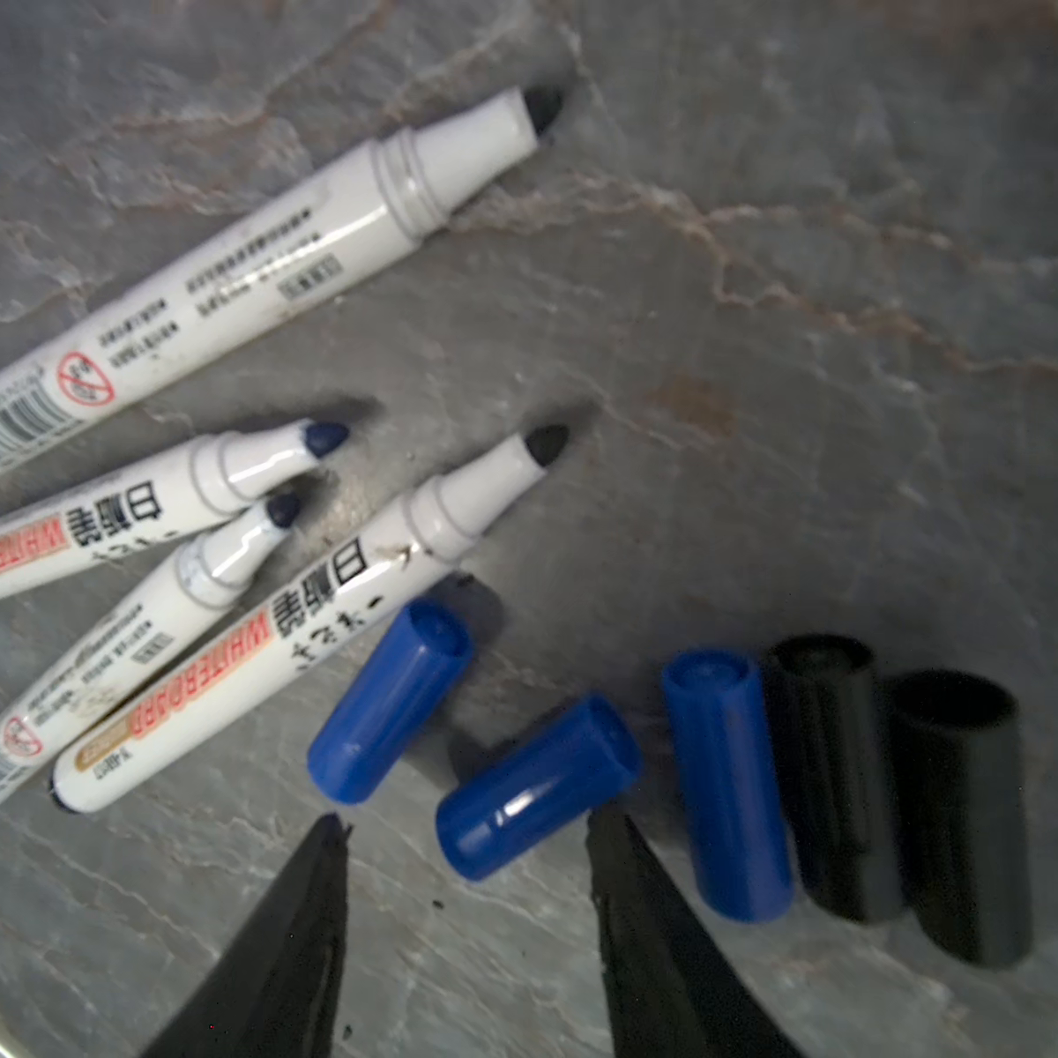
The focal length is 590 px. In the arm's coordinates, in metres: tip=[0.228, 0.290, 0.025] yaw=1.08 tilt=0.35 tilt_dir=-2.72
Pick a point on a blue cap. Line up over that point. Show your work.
Blue cap: at (576, 765)
Where the gripper would land: (469, 833)
Gap right in the picture ≈ 0.016 m
Gap up in the picture ≈ 0.014 m
Picture right, in the arm's axes = (cos(yaw), sin(yaw)) = (cos(1.08), sin(1.08)) = (0.471, 0.882)
Picture up, in the arm's axes = (-sin(yaw), cos(yaw)) = (-0.882, 0.471)
Move = gap right × picture right + gap up × picture up = 0.016 × (0.471, 0.882) + 0.014 × (-0.882, 0.471) = (-0.005, 0.021) m
Target = tip + move = (0.228, 0.290) + (-0.005, 0.021) = (0.223, 0.311) m
Length of the move = √((-0.005)² + 0.021²) = 0.022 m
Lined up already (within 0.02 m)? 0.022 ≥ 0.02, so no
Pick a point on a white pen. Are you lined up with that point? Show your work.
White pen: at (417, 538)
Where the gripper would land: (469, 833)
Gap right in the picture ≈ -0.008 m
Gap up in the picture ≈ 0.047 m
Picture right, in the arm's axes = (cos(yaw), sin(yaw)) = (cos(1.08), sin(1.08)) = (0.471, 0.882)
Picture up, in the arm's axes = (-sin(yaw), cos(yaw)) = (-0.882, 0.471)
Move = gap right × picture right + gap up × picture up = -0.008 × (0.471, 0.882) + 0.047 × (-0.882, 0.471) = (-0.045, 0.015) m
Target = tip + move = (0.228, 0.290) + (-0.045, 0.015) = (0.183, 0.305) m
Length of the move = √((-0.045)² + 0.015²) = 0.047 m
Lined up (within 0.02 m)? 0.047 ≥ 0.02, so no
